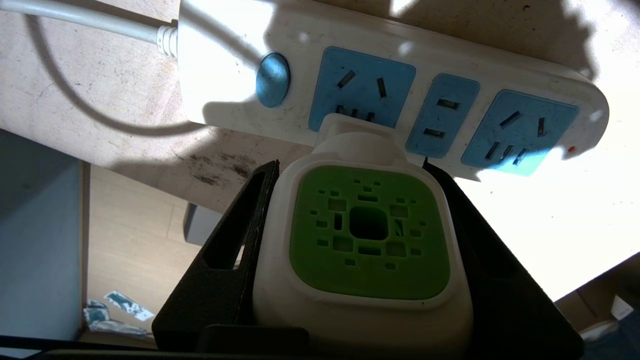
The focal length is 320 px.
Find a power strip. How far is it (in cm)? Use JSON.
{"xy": [300, 75], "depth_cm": 12.3}
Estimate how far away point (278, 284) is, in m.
0.07
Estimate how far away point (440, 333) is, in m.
0.07
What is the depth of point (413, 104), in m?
0.13
